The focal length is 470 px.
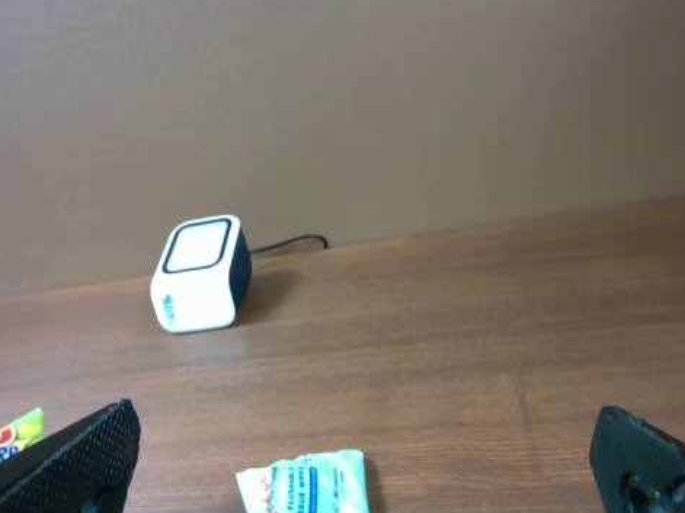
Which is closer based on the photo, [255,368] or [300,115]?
[255,368]

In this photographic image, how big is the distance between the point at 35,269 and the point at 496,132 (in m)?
0.678

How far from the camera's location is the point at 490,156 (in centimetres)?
57.0

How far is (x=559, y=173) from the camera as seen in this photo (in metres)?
0.570

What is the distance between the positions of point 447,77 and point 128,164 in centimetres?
41.7

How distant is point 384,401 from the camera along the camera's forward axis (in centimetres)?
36.4

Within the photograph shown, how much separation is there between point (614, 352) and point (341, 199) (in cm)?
36.9

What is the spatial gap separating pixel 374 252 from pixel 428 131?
16.4 cm

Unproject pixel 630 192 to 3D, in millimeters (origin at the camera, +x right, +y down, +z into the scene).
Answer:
(362, -80, 571)

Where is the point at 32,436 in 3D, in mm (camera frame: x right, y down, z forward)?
(-230, 135, 361)

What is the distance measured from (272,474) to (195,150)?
1.466ft

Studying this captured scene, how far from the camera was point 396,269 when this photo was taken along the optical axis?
21.64 inches

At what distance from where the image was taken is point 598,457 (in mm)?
90

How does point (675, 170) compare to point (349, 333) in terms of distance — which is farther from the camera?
point (675, 170)

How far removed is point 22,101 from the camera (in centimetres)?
60.0

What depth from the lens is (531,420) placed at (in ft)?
1.033

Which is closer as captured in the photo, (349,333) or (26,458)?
(26,458)

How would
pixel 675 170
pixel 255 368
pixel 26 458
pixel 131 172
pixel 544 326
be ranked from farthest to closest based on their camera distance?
1. pixel 131 172
2. pixel 675 170
3. pixel 255 368
4. pixel 544 326
5. pixel 26 458

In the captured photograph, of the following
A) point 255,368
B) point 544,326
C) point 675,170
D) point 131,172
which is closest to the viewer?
point 544,326

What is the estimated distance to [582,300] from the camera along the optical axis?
16.56 inches

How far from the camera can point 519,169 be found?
573 millimetres

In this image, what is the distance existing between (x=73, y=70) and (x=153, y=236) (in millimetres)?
224

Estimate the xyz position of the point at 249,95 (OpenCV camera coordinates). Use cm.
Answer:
(-11.0, -19.3, 56.8)
